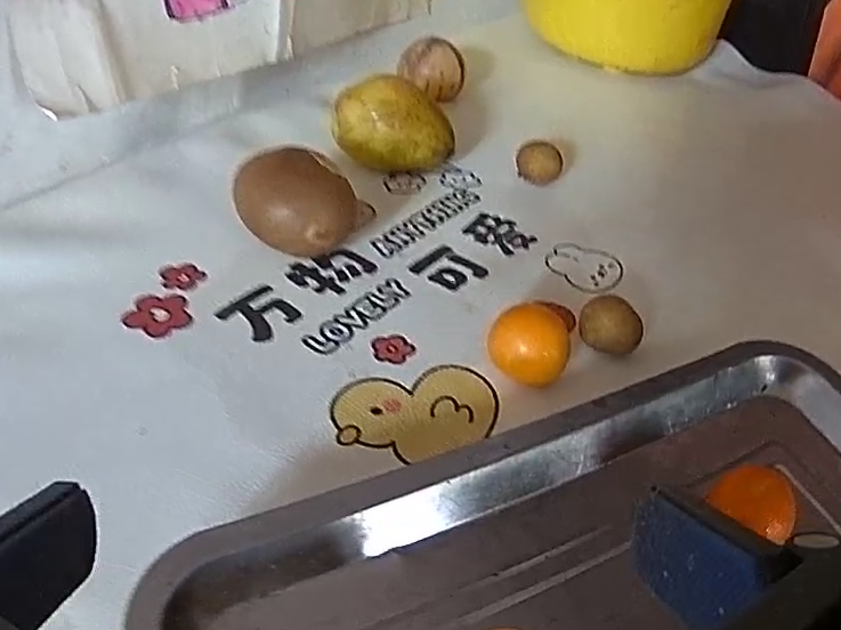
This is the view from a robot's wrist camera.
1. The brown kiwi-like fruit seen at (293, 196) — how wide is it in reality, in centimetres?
6.0
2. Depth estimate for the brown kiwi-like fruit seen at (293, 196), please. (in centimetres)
39.5
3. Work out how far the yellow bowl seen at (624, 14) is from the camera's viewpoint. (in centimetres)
60.5
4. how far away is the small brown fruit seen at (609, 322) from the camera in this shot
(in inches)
14.5
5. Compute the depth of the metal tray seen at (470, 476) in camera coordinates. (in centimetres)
28.0
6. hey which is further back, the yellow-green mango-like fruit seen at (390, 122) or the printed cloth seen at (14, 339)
yellow-green mango-like fruit
